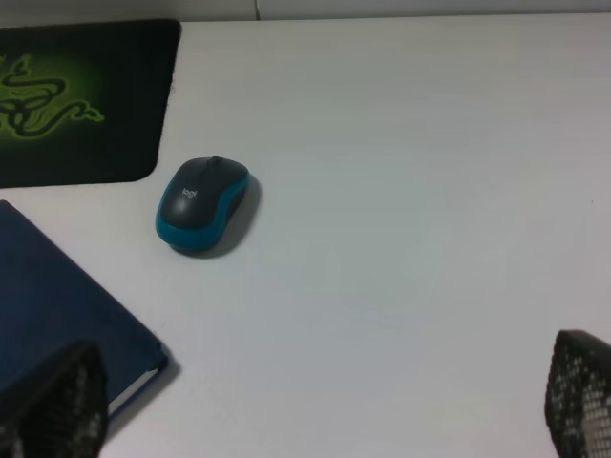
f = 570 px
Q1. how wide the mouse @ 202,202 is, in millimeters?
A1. ~54 millimeters

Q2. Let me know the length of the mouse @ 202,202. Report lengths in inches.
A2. ~3.3 inches

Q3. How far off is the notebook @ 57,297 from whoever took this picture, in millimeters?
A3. ~420 millimeters

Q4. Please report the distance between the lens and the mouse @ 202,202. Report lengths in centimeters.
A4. ~43.1 centimeters

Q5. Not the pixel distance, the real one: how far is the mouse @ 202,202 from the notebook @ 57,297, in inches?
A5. ~4.9 inches

